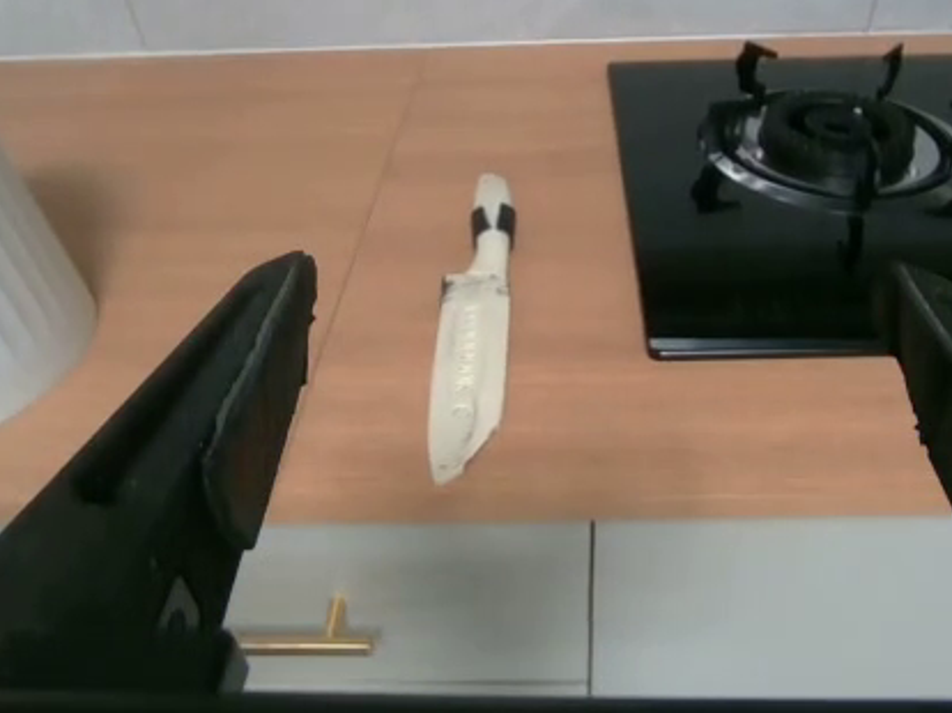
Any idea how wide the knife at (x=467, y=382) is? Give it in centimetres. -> 3.8 cm
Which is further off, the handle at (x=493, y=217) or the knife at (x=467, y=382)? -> the handle
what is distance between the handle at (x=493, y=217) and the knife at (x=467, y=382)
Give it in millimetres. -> 144 mm
